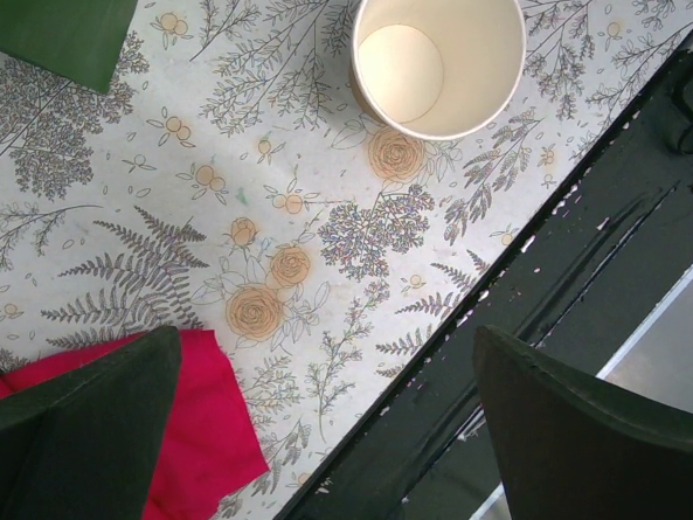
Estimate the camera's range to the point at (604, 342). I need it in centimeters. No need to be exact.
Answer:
about 39 cm
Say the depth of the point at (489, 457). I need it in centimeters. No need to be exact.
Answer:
about 40 cm
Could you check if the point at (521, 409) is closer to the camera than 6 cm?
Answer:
no
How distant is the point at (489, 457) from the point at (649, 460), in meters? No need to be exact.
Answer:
about 0.36 m
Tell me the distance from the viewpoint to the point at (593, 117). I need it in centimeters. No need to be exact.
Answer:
about 36 cm
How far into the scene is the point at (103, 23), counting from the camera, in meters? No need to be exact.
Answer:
about 0.26 m
